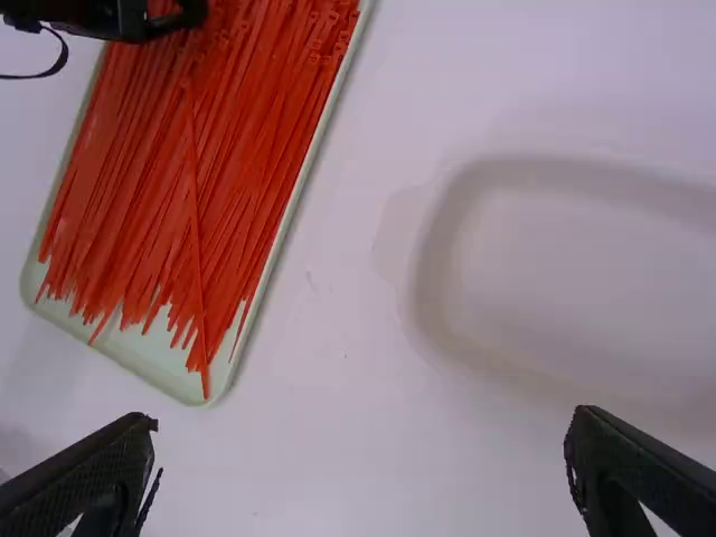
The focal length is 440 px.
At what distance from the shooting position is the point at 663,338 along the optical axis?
247 millimetres

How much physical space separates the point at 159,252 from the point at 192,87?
0.144m

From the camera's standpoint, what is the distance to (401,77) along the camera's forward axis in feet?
1.062

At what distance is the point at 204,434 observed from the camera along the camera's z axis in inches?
13.66

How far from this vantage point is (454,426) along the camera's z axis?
0.930 feet

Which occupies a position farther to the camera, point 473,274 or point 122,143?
point 122,143

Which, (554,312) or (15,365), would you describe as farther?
(15,365)

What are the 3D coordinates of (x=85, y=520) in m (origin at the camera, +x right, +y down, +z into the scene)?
(-0.051, 0.046, 0.080)

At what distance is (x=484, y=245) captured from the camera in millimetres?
287

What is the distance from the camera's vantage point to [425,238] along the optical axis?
266 mm

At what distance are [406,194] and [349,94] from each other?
9.4 centimetres

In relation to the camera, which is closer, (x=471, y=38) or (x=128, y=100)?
(x=471, y=38)

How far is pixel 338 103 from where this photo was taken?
33.9 cm

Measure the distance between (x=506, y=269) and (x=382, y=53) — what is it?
18.8 cm

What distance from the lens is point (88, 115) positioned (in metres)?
0.419

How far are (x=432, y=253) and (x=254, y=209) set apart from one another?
150 millimetres

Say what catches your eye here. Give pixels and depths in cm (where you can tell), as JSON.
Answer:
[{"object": "ties", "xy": [191, 168]}, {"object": "dish", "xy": [582, 291], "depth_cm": 26.5}]

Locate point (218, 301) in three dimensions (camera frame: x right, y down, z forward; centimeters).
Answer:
(-11.2, 2.2, 35.0)
